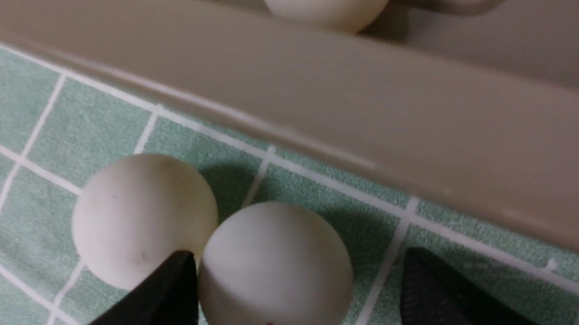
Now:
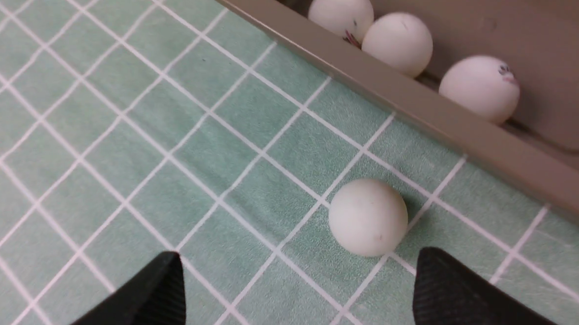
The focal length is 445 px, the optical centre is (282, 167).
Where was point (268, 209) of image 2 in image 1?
[39, 245]
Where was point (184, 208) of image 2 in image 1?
out of view
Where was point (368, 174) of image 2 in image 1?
[170, 147]
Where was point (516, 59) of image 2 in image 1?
out of view
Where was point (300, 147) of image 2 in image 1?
[70, 134]
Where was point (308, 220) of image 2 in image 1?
hidden
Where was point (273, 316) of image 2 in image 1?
out of view
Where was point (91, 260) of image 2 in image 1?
out of view
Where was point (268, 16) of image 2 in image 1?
out of view
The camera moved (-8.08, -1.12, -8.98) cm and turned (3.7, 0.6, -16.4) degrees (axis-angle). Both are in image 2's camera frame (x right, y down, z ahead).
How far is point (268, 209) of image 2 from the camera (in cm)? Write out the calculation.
Match in image 1: (39, 245)
Lens distortion: small
Without the rotation = (39, 245) rotated by (-3.7, -0.6, 16.4) degrees = (14, 201)
Parallax in x = 14 - 268 = -254 px
Pixels from centre = 14 - 282 = -268 px
Depth = (focal length × move right - pixels from centre × move ahead) / parallax = (445 × (-8.08) - (-268) × (-8.98)) / (-254) = (-3595.6 - 2406.64) / (-254) = -6002.24 / (-254) = 23.6 cm
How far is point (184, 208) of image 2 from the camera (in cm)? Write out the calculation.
Match in image 1: out of view, so can't triangulate
Depth by eye ≈ 24.8 cm
